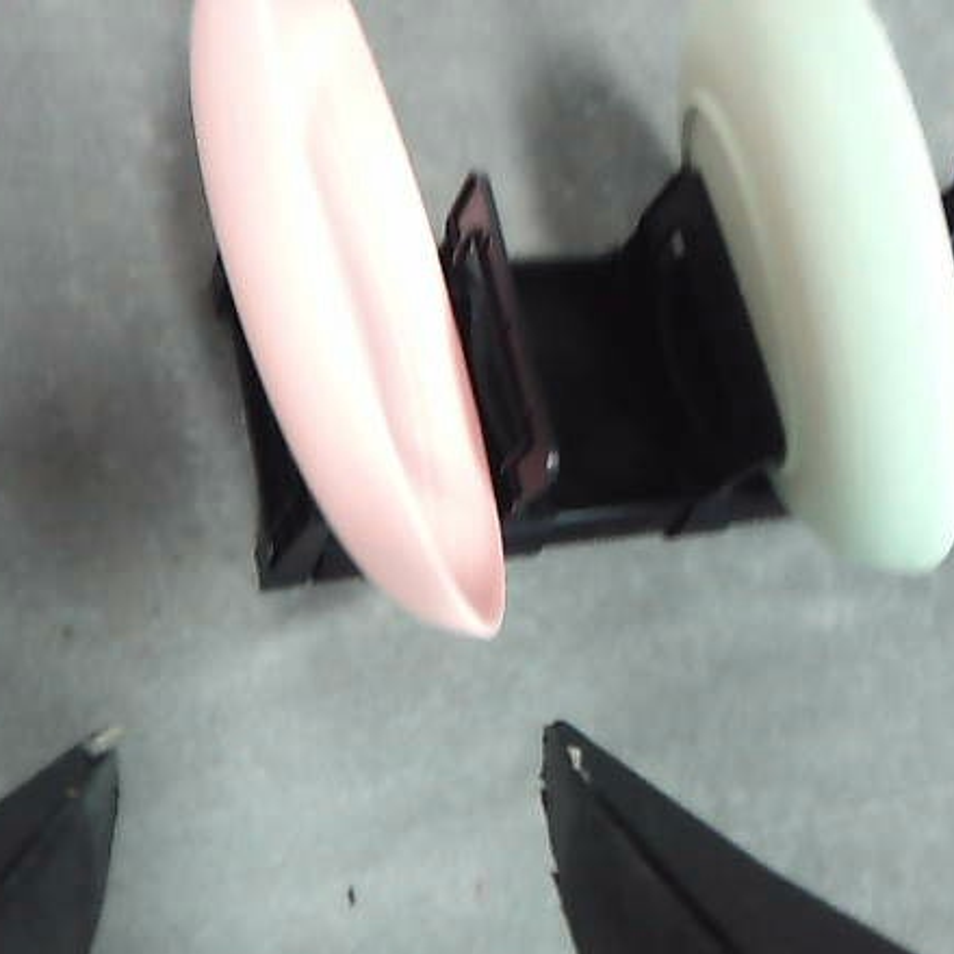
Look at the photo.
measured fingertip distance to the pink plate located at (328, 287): 3.5 in.
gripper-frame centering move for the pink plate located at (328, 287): Left: 0.1 in; up: 1.9 in.
